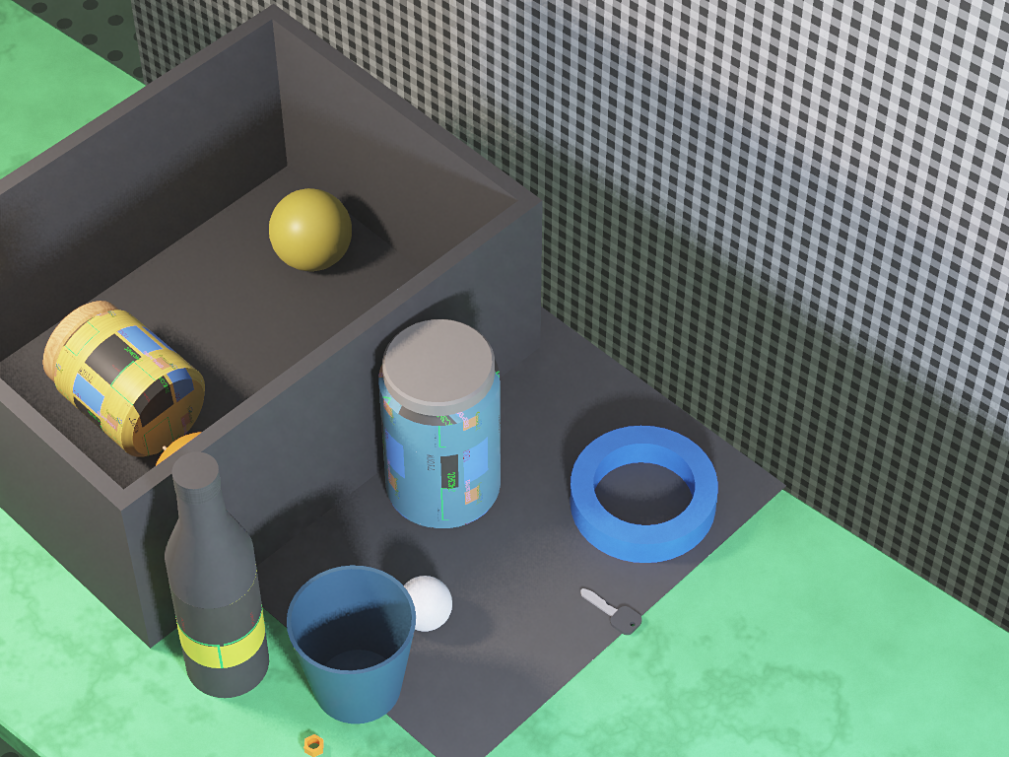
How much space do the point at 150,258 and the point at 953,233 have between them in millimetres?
665

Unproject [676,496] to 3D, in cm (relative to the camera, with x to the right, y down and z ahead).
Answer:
(13.0, 8.9, 186.0)

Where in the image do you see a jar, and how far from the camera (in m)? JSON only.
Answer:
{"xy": [123, 378], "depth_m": 1.829}

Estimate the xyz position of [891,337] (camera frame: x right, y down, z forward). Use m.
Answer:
(0.345, -0.037, 2.199)

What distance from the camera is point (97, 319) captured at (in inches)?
73.26

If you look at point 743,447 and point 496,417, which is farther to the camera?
point 743,447

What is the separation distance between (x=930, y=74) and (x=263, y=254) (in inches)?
21.88

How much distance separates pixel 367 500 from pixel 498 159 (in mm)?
668

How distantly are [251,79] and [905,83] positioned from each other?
52.4cm

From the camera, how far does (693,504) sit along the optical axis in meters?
1.83

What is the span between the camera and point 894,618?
179.2 cm

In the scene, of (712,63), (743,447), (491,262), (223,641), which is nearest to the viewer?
(223,641)

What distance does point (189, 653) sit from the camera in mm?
1721

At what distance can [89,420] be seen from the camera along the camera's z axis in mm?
1903

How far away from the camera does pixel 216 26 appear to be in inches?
104.15

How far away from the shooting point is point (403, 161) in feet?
6.29

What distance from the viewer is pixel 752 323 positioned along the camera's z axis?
2.33 m

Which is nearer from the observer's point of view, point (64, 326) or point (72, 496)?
point (72, 496)
